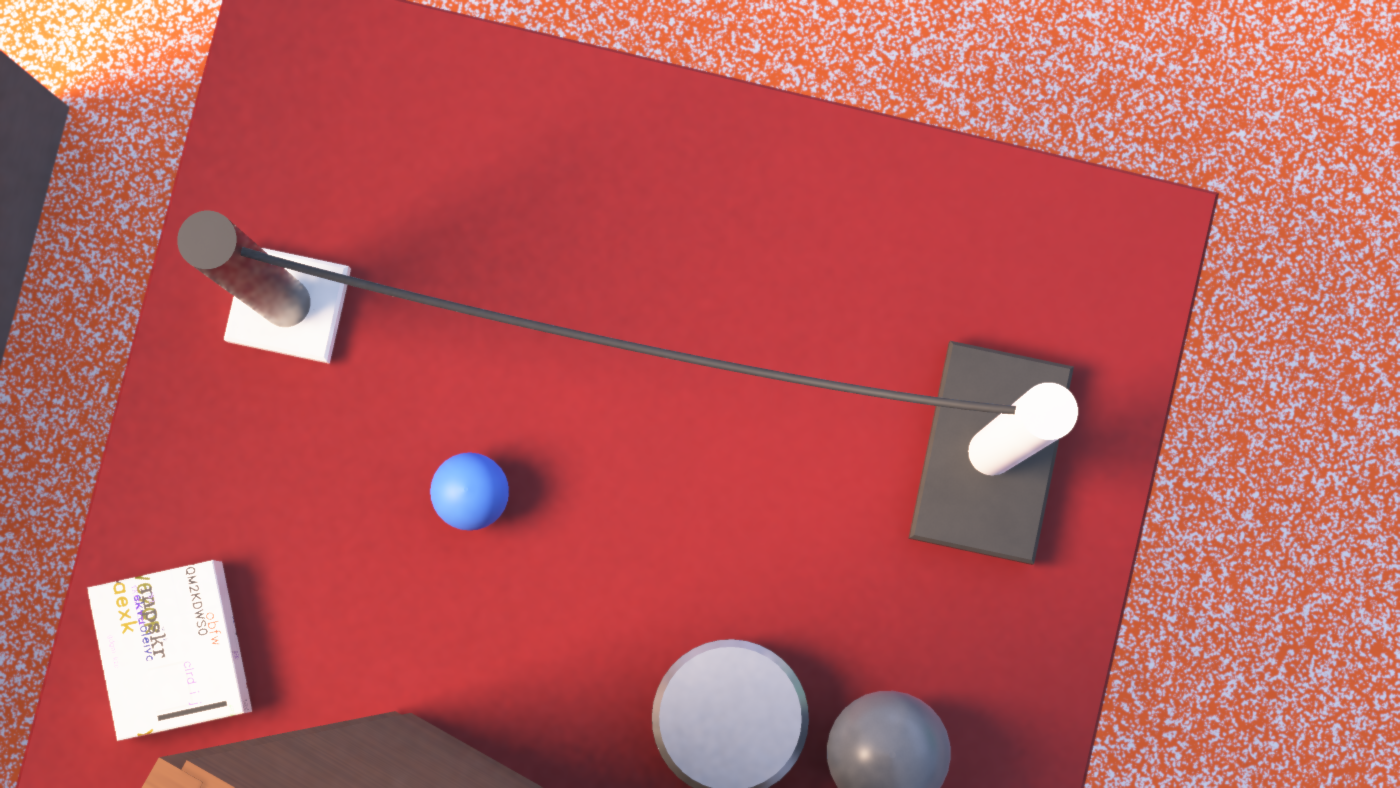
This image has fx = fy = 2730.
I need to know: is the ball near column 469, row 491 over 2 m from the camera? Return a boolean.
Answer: false
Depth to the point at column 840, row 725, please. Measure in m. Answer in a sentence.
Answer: The distance from the camera to the point at column 840, row 725 is 1.46 m.
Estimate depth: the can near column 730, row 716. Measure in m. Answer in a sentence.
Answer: In this image, the depth of the can near column 730, row 716 is roughly 1.48 m.
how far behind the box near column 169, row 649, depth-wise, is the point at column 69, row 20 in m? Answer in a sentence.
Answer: The point at column 69, row 20 is more remote from the camera than the box near column 169, row 649 by 0.91 m.
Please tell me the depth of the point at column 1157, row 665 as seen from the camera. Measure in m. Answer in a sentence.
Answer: The point at column 1157, row 665 lies at roughly 2.34 m from the camera.
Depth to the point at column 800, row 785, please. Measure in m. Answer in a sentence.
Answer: In camera coordinates, the point at column 800, row 785 has a depth of 1.51 m.
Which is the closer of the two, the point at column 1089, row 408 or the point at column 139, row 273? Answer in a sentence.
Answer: Of the point at column 139, row 273 and the point at column 1089, row 408, the one nearer the lens is the point at column 1089, row 408.
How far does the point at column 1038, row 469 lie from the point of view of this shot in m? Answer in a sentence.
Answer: From the viewpoint of this photo, the point at column 1038, row 469 is 1.51 m away.
